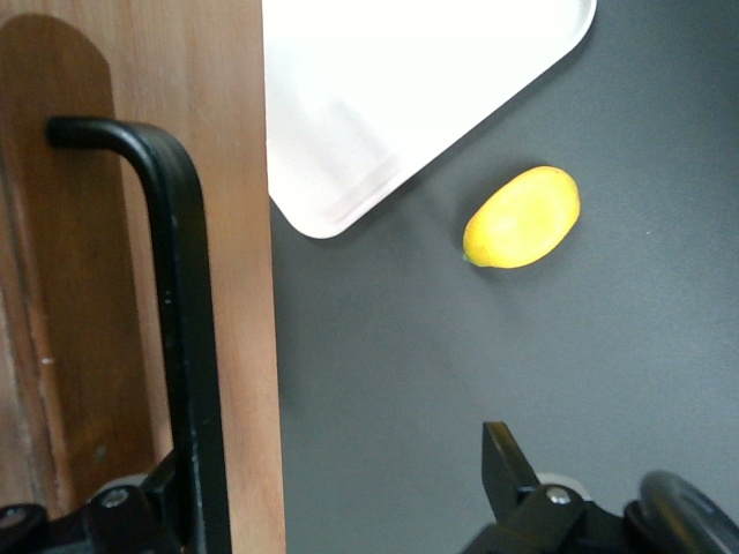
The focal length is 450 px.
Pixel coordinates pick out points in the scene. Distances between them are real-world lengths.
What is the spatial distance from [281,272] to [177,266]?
0.30 metres

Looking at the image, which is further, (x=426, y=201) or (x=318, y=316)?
(x=318, y=316)

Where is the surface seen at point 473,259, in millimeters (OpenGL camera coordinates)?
(70, 13, -314)

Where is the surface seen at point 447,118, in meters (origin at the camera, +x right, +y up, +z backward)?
(0.053, 0.117, -0.326)

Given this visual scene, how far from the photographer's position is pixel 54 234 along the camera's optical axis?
0.11 m

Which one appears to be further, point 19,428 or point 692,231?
point 692,231

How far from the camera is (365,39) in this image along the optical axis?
1.080 feet

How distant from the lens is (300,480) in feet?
1.46

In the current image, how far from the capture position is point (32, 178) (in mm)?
104

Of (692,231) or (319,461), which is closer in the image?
(692,231)

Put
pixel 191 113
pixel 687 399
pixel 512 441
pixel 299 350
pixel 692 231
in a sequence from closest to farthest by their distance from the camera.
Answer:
pixel 512 441, pixel 191 113, pixel 692 231, pixel 687 399, pixel 299 350

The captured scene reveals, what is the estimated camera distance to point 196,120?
14.7 cm

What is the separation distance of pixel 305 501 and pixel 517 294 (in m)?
0.30

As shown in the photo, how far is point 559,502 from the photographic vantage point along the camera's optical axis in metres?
0.09

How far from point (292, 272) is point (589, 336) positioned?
0.810ft

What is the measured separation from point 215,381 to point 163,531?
0.132ft

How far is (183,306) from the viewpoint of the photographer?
0.10m

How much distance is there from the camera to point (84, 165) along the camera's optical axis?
116 millimetres

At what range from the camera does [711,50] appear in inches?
10.85

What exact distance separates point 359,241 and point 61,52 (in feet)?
0.89

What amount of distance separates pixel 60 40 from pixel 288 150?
0.852 ft

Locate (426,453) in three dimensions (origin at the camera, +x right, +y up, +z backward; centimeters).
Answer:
(4.6, -15.7, -39.7)

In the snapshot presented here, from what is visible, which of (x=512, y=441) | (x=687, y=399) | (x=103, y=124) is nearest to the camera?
(x=103, y=124)
